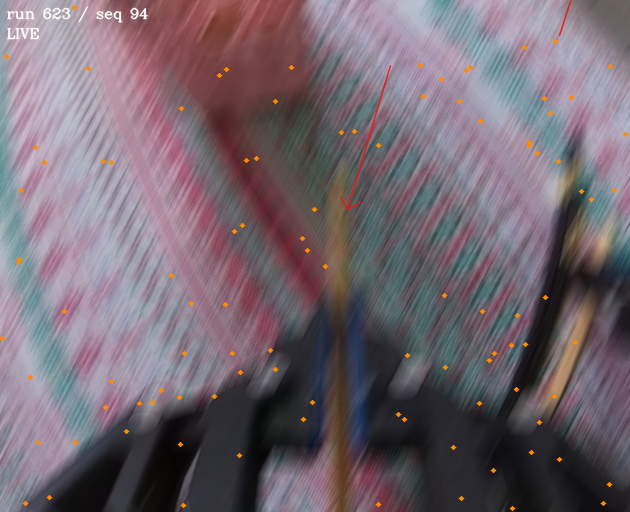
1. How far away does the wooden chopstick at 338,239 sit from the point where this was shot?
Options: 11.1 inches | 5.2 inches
5.2 inches
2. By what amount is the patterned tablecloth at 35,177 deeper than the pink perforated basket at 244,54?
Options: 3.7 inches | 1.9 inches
1.9 inches
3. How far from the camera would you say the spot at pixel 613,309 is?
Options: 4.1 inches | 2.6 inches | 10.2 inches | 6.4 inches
6.4 inches
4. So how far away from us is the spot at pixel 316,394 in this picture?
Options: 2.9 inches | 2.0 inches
2.9 inches
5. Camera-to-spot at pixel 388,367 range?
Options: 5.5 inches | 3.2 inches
3.2 inches
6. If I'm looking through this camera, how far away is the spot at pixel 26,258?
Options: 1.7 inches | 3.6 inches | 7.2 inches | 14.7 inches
7.2 inches
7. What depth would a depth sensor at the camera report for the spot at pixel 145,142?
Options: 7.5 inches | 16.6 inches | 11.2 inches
7.5 inches
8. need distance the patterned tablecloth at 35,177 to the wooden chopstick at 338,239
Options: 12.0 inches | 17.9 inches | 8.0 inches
8.0 inches
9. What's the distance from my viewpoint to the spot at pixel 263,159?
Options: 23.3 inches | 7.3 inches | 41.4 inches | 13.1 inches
7.3 inches
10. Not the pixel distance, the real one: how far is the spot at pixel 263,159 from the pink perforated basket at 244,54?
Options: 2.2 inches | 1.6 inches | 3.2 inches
2.2 inches
